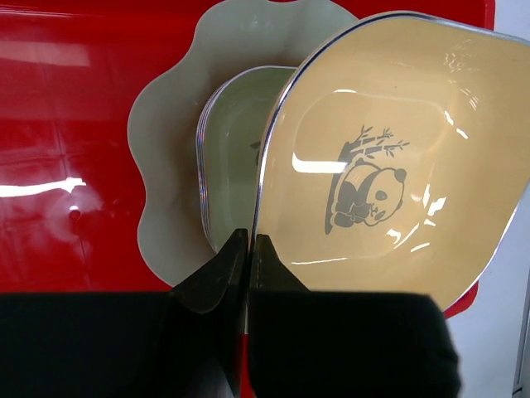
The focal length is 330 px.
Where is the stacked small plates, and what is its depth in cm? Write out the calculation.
Pixel: (236, 124)
Opposite edges: (207, 239), (253, 68)
Apparent size = √((253 - 207)² + (239 - 68)²) = 177 px
Physical size ≈ 11.1 cm
Distance = focal length · physical size / apparent size = 330 · 11.1 / 177 = 20.7 cm
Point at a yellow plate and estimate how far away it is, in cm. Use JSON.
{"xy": [389, 166], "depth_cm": 17.0}
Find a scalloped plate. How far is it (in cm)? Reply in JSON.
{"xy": [166, 166], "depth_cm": 18.1}
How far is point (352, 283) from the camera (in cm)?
18.2
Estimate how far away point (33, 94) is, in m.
0.196
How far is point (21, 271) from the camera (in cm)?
20.9
